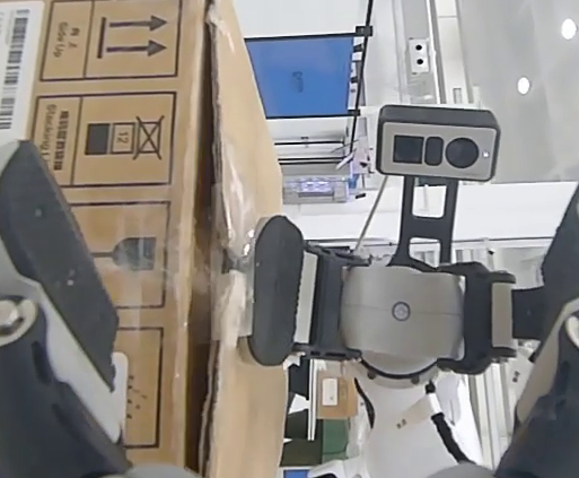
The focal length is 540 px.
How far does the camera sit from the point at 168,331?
167 millimetres

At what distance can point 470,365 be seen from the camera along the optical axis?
9.84 inches

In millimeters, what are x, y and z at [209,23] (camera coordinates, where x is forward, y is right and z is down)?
(192, -30, -79)

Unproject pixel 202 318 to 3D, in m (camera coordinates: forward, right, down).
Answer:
(0.179, -0.027, 0.025)

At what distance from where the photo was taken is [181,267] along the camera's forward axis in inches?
6.72

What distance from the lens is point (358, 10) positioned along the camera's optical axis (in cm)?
324.7

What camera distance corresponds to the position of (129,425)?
0.536 feet

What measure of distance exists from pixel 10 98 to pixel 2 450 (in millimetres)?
149

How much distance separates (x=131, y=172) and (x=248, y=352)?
0.266ft

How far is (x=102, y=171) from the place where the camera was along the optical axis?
0.178m

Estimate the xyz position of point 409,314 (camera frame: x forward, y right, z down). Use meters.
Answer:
(0.259, 0.056, 0.035)

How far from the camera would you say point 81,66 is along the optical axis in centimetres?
18.6

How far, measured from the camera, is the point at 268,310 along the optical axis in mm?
220

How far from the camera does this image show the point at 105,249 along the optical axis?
173mm
